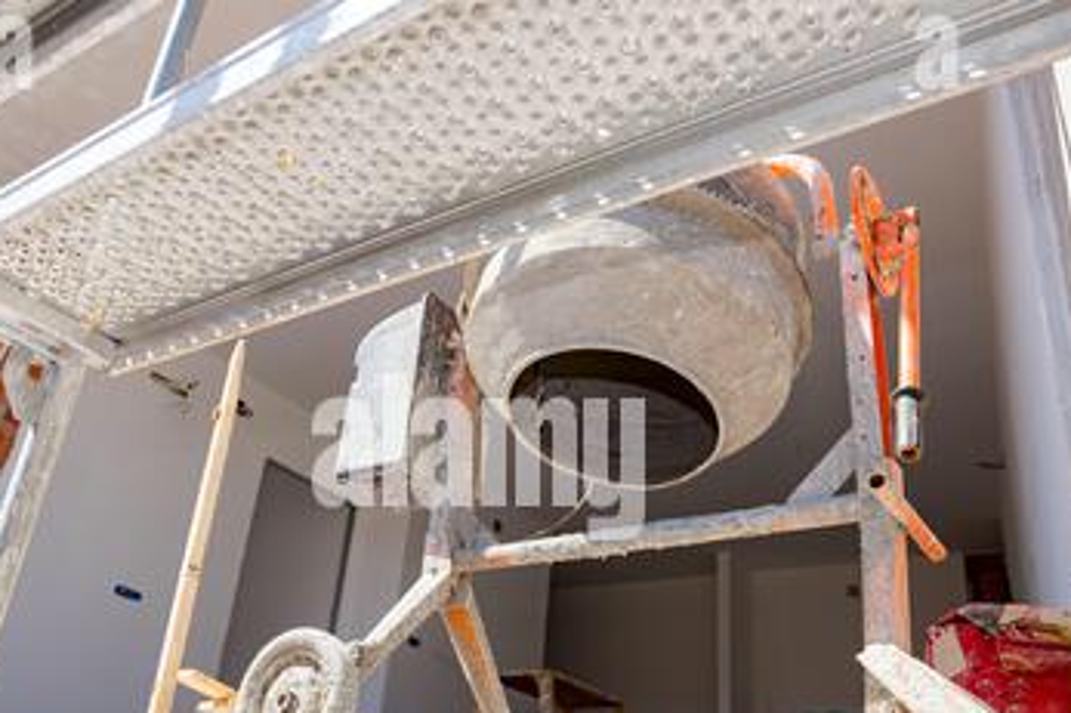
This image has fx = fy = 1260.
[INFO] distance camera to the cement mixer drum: 2.2 m
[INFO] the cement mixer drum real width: 0.6 m
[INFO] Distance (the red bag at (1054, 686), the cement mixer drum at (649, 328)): 0.9 m
